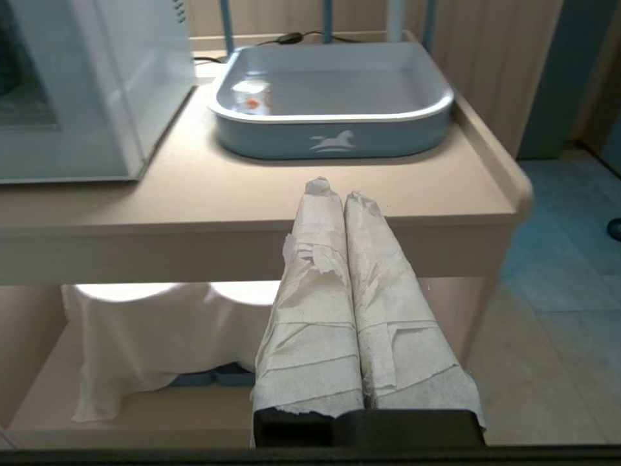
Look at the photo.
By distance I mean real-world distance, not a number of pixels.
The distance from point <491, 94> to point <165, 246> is 91.9 centimetres.
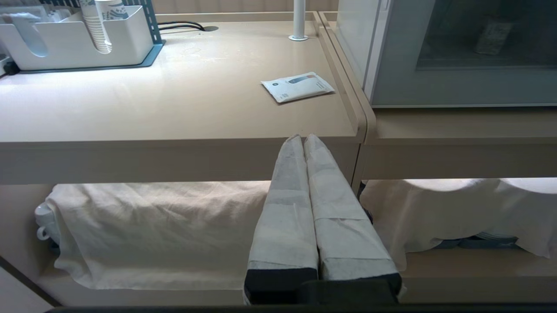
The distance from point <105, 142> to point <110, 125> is 4.4 centimetres.
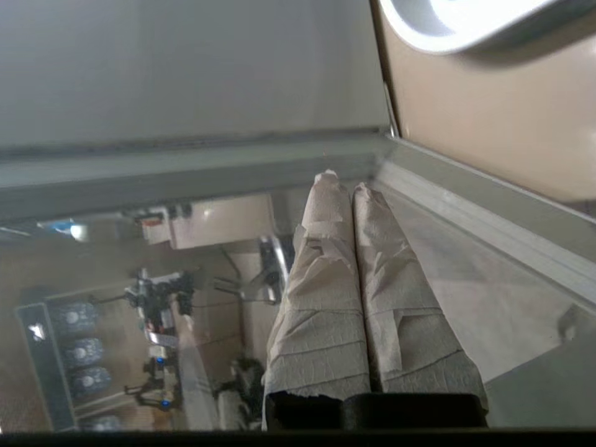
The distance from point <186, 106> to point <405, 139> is 25.1 centimetres.
